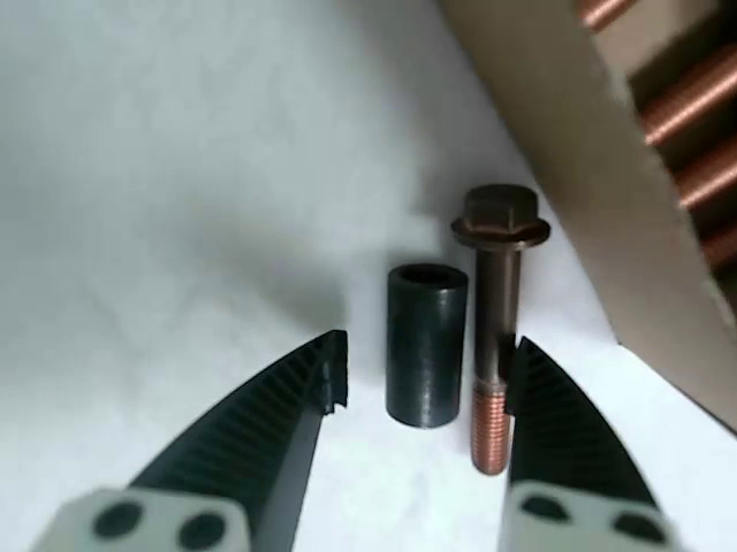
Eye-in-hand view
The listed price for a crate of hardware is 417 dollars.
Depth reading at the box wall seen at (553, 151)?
Roughly 103 mm from the viewpoint.
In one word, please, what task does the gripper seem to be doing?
Grasping
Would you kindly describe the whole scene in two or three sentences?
A dark hollow cylinder and a flanged bolt with copper-coloured threads sit side by side on a pale surface, between two ribbed black gripper fingers. At the upper right is the wall of an open box, with several copper-coloured threaded parts inside.
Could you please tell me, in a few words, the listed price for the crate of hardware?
417 dollars
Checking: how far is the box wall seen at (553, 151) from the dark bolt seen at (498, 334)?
They're about 42 mm apart.
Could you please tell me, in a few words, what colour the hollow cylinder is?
Black or very dark
